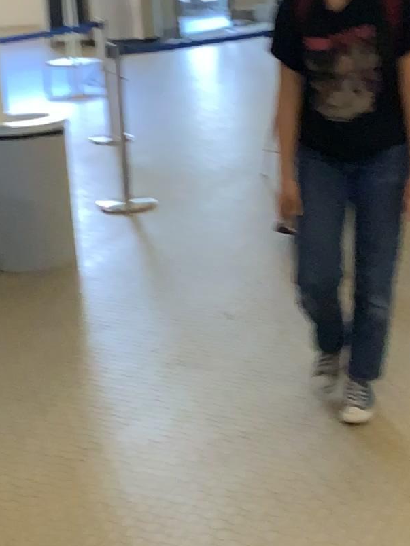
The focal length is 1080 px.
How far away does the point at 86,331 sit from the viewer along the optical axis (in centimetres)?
438

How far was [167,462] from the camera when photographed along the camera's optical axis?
3271 millimetres

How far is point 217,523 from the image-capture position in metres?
2.92

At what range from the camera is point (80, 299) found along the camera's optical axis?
4.72m

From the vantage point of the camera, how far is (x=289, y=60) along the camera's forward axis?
3226mm

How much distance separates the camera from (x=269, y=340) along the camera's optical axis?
4198 millimetres

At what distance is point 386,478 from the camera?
311 centimetres

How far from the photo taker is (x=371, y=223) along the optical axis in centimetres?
333

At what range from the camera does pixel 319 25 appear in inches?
124

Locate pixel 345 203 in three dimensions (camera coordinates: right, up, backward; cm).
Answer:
(44, 22, -334)
